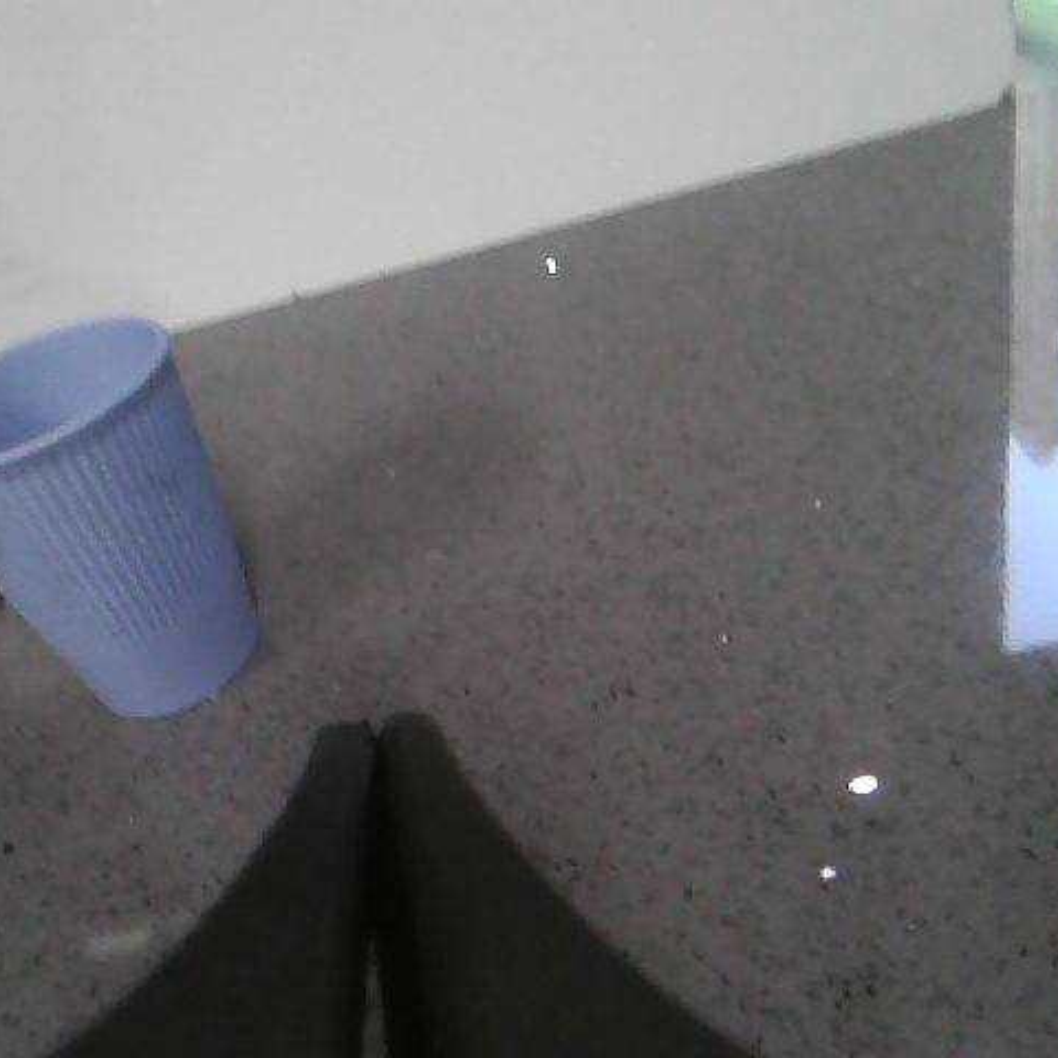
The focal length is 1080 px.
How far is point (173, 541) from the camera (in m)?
0.30
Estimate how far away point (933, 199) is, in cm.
45.6
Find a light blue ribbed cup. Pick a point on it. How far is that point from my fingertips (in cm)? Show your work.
Where the fingertips would meet: pixel (391, 799), depth ≈ 11.7 cm
Light blue ribbed cup: pixel (56, 457), depth ≈ 26.5 cm
Forward = object depth - fingertip depth = 26.5 - 11.7 = 14.8 cm
Right of the fingertips ≈ -8.1 cm
Down from the fingertips ≈ -4.4 cm
Straight-line distance = √(forward² + right² + down²) = √(14.8² + (-8.1)² + (-4.4)²) = 17.4 cm
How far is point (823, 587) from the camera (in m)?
0.29
